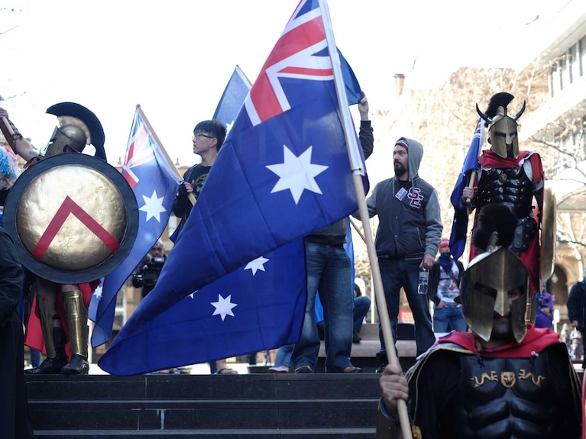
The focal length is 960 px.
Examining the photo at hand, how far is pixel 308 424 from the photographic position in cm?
739

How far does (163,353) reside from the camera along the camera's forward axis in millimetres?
7152

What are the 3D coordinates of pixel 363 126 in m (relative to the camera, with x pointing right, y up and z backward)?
(0.62, 0.82, -8.38)

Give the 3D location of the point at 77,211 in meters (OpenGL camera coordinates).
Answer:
(-1.81, 0.06, -8.04)

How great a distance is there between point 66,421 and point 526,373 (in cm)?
424

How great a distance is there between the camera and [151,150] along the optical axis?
33.1 ft

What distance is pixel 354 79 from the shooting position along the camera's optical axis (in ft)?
26.9

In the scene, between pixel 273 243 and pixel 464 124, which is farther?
pixel 464 124

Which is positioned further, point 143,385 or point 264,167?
point 143,385

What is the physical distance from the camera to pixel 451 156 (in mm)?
35354

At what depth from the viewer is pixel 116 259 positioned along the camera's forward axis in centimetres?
805

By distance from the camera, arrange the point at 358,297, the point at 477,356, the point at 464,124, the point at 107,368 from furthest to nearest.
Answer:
the point at 464,124, the point at 358,297, the point at 107,368, the point at 477,356

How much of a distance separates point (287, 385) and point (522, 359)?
12.3 ft

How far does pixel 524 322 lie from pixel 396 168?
5.05 meters

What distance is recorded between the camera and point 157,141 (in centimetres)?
1002

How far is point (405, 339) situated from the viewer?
37.7ft

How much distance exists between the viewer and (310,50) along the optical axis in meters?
5.74

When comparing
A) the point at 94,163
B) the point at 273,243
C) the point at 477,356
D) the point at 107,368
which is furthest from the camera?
the point at 94,163

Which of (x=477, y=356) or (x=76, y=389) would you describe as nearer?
(x=477, y=356)

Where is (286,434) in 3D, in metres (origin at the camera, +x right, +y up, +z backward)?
(-0.05, -1.59, -7.06)

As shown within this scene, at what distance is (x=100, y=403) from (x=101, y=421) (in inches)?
10.4

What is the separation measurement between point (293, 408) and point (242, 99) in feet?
15.3

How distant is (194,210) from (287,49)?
1.14 metres
